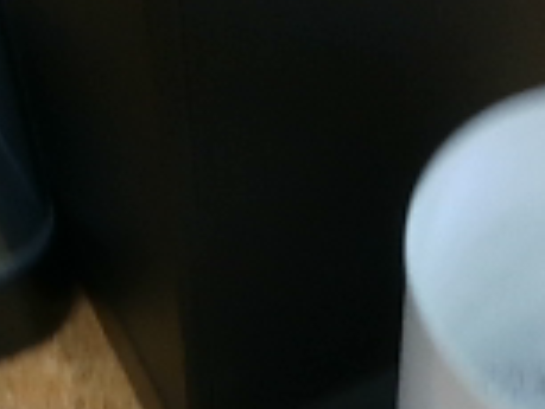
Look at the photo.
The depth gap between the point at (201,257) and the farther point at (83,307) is 0.104 metres.
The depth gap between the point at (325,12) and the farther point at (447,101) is 0.026 metres.
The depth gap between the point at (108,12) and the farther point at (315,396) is 0.063 metres.
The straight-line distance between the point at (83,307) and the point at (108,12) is 0.138 metres.
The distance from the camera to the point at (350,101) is 0.183 metres.
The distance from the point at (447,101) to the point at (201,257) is 0.051 metres.
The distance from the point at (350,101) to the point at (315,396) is 0.079 metres.
